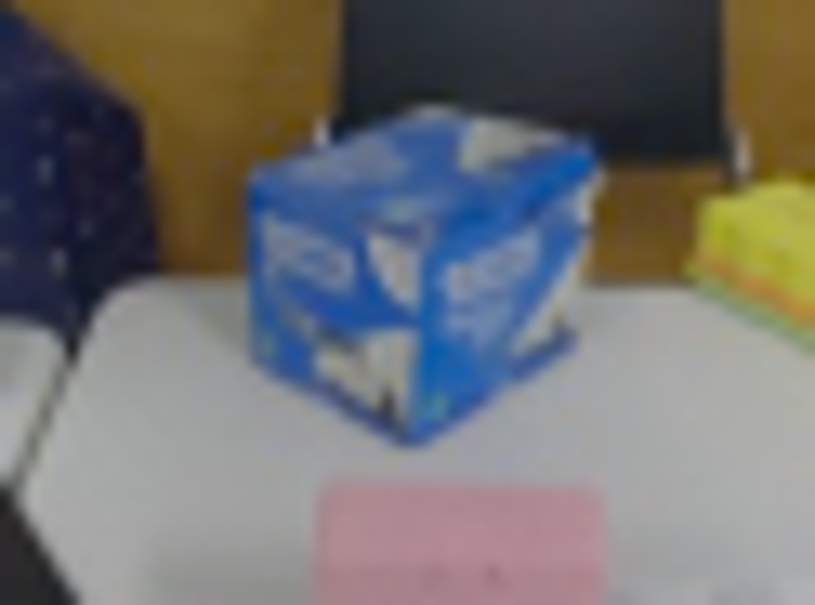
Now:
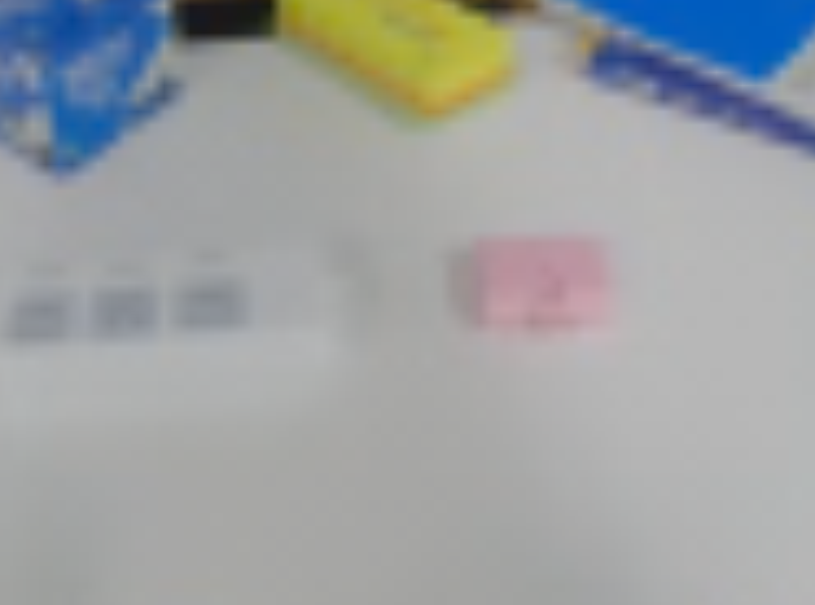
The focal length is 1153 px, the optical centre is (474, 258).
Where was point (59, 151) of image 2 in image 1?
[412, 407]
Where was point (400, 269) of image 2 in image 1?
out of view
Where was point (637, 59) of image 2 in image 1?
out of view
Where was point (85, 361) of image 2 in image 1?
out of view
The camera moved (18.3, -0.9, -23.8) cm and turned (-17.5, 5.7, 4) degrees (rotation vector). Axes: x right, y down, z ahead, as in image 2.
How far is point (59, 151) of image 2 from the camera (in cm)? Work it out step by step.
Match in image 1: (412, 407)
Lens distortion: too large to triangulate
Depth: about 65.4 cm
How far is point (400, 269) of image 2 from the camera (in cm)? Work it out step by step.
Match in image 1: out of view, so can't triangulate
Depth: about 62.3 cm
